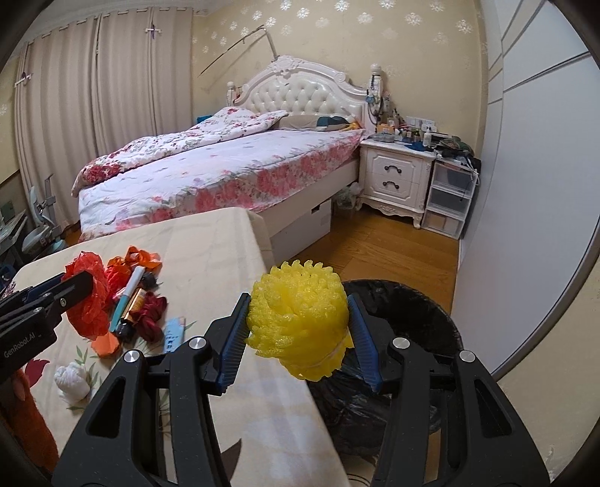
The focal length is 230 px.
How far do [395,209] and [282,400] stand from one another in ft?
5.320

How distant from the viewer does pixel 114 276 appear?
237 mm

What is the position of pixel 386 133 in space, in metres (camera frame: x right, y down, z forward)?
(0.646, -0.820, 1.532)

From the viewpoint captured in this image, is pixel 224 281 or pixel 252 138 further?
pixel 252 138

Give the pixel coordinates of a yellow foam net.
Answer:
[300,318]

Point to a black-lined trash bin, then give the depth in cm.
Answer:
[405,322], 34.6 cm

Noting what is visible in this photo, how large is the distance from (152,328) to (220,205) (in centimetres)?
61.0

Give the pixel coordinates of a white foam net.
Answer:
(73, 382)

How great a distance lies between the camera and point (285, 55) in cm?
178.7

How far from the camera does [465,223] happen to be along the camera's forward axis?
135.6cm

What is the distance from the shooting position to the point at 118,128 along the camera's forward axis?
1.775 meters

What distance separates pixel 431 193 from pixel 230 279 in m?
1.543

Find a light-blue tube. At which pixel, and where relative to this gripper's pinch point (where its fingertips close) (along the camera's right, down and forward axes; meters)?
(120, 309), offset (-0.209, 0.042, 0.067)

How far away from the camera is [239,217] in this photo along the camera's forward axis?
41.2 cm

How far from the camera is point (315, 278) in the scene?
11.7 cm

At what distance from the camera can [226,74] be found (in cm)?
229.0

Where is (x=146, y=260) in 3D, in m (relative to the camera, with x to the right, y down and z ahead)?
(-0.218, 0.027, 0.273)

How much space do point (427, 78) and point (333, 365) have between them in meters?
2.030

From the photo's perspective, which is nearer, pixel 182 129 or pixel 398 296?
pixel 398 296

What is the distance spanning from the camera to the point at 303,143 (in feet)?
3.865

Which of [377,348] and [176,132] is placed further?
[176,132]
